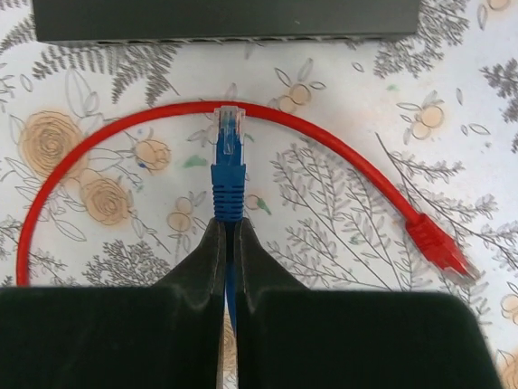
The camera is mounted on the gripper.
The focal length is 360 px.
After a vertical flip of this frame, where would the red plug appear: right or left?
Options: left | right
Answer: right
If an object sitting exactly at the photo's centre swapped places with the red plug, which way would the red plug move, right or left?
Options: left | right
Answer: left
